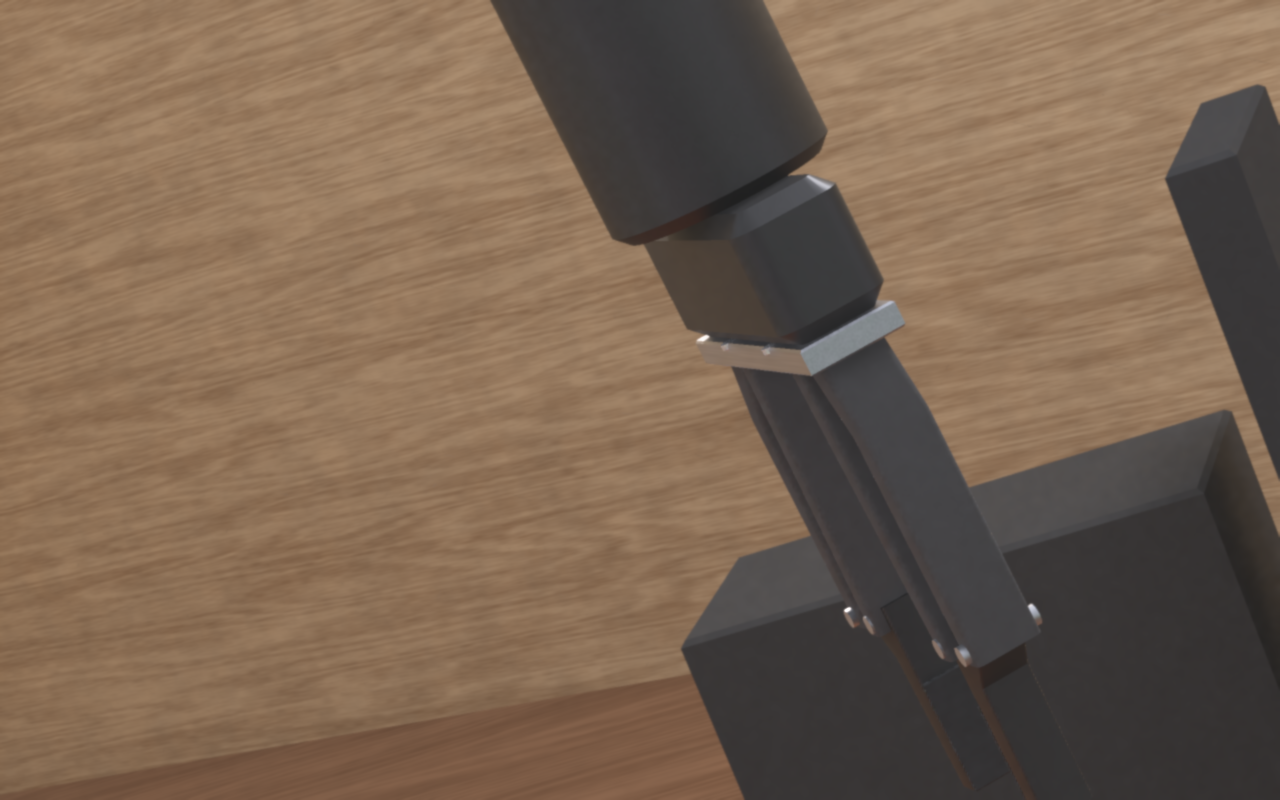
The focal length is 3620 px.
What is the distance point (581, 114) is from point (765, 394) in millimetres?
82

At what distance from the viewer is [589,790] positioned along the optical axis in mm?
3581

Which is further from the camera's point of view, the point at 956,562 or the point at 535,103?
the point at 535,103

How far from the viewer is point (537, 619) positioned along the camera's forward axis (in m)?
3.90

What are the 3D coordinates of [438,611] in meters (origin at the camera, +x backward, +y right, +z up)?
(-3.966, -0.221, -0.231)

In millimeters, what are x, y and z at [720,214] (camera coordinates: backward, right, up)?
(-751, 17, 38)

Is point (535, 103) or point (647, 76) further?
point (535, 103)

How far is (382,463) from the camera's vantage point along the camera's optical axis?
3922mm

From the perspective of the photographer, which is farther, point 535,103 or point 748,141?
point 535,103

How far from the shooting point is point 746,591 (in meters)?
2.63

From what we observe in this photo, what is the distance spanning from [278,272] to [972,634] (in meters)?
3.18

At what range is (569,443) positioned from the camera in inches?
148.58

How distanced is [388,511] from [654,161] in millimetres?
3210

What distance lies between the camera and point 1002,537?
98.79 inches

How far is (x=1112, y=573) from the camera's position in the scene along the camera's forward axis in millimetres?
2472

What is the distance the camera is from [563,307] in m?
3.71

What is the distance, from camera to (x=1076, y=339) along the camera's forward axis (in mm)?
3402

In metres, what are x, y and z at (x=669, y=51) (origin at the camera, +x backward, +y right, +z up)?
(-0.747, 0.006, 0.072)

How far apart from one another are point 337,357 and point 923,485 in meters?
3.17

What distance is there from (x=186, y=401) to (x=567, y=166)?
639 millimetres

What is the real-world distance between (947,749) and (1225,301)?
4.969ft
